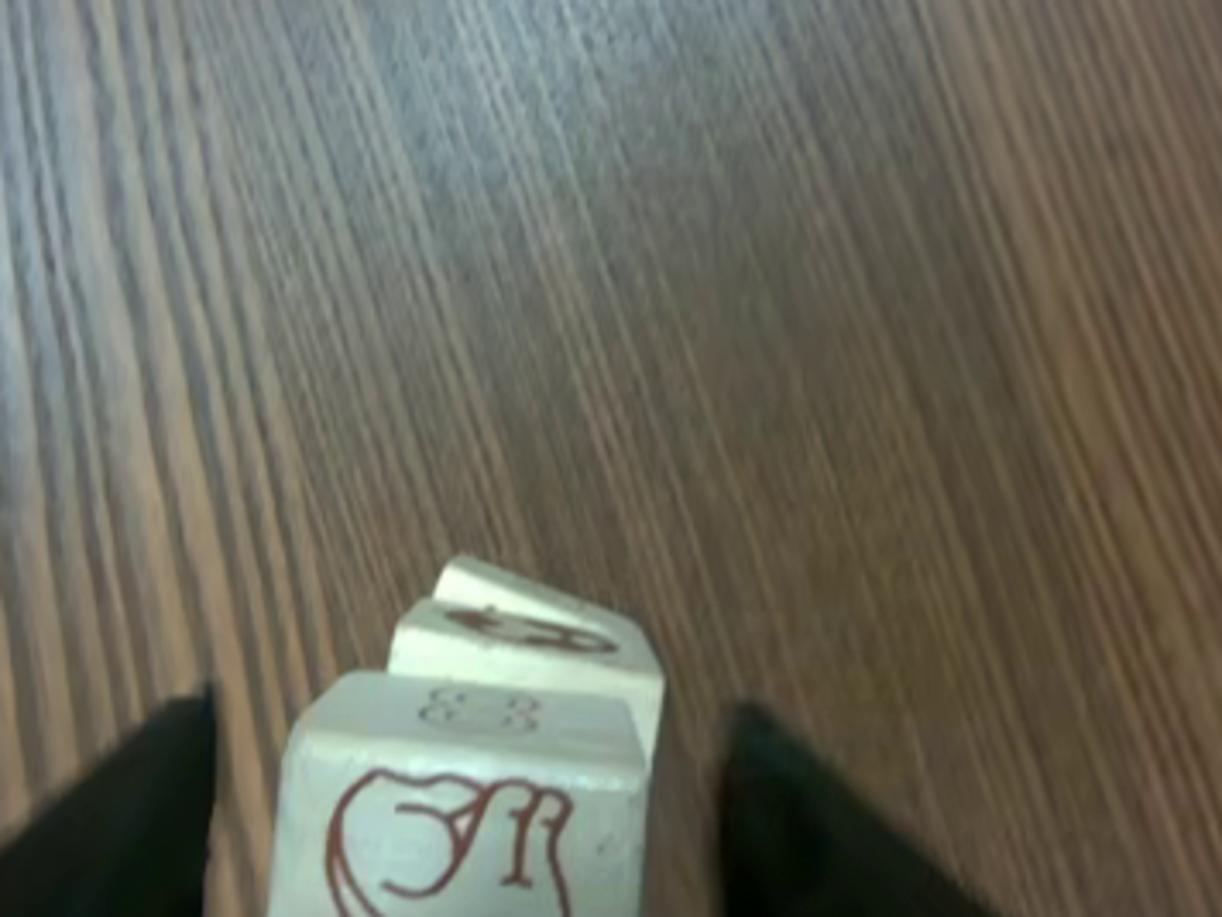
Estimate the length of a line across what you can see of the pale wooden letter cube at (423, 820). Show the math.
Actual span ~ 3.0 cm
Edges: (279, 820), (643, 820)
Apparent span = 643 - 279 = 364 px
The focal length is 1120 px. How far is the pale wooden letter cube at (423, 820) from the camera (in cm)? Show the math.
Depth = focal length * actual span / apparent span = 1120 * 3.0 / 364 = 9.2 cm
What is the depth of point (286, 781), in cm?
9.2
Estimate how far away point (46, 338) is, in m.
0.19
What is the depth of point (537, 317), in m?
0.19
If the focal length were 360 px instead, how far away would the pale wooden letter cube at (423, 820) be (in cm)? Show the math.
Depth = focal length * actual span / apparent span = 360 * 3.0 / 364 = 3.0 cm
